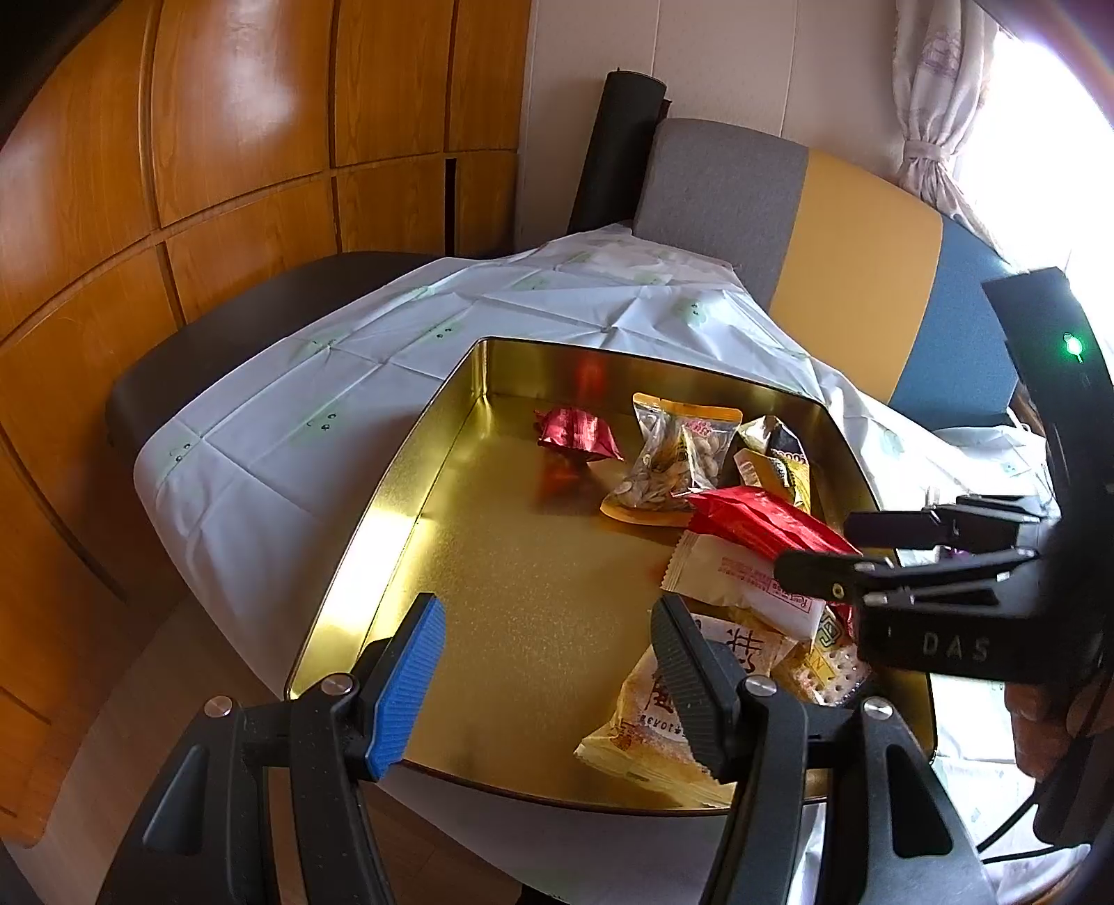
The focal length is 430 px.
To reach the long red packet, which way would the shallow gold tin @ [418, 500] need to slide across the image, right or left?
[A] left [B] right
[B] right
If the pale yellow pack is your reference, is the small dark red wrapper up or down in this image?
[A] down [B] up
[B] up
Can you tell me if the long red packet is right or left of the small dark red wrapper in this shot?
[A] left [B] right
[B] right
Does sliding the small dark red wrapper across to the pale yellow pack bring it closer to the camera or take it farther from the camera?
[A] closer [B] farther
[A] closer
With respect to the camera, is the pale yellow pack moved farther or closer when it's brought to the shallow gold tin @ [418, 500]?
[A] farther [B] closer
[A] farther
